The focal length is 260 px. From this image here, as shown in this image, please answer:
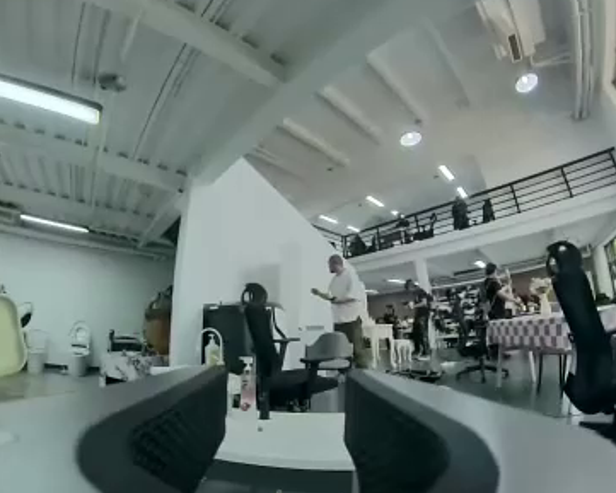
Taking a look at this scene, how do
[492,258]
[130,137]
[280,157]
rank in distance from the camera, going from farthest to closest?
[280,157]
[492,258]
[130,137]

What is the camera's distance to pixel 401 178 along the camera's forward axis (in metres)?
7.132

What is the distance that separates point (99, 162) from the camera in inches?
84.59

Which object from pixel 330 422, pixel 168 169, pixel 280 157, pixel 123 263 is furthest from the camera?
pixel 280 157

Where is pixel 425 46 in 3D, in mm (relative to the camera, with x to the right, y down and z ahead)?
(2512, -4102, 4304)

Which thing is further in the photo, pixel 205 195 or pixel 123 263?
pixel 123 263

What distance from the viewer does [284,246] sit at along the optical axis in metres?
3.377

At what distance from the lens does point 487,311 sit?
4.023m

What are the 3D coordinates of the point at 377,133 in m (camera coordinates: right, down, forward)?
(2.067, -3.261, 7.036)

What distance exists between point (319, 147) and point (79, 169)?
6225 millimetres

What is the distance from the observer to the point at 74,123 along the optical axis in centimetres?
176.5

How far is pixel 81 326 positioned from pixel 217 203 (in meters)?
3.921

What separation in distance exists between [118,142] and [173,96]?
0.986m

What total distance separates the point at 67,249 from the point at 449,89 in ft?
29.926

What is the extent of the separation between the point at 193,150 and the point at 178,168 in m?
0.425

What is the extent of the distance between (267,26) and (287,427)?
2.104 meters

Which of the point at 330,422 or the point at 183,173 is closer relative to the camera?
the point at 330,422

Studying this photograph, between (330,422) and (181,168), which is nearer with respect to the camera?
(330,422)

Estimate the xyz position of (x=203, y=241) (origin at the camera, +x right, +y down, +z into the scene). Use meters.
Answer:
(-1.051, -0.050, 2.469)

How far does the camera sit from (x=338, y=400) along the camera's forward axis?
253.9 cm

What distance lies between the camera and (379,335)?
4370 millimetres

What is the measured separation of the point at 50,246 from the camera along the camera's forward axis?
3.508 m

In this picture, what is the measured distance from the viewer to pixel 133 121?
192.1cm
